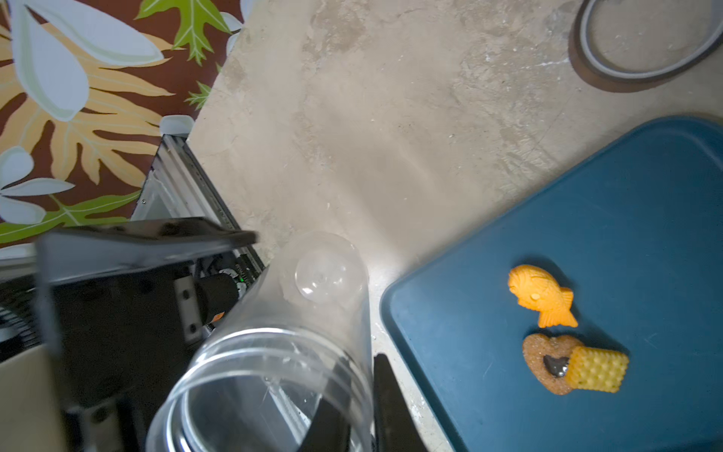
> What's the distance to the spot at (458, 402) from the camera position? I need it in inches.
approx. 10.7 inches
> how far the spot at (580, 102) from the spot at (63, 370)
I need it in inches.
approx. 14.3 inches
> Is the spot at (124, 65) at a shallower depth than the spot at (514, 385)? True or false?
false
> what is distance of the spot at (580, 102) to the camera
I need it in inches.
approx. 8.6 inches
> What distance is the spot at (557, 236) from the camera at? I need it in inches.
approx. 9.0 inches
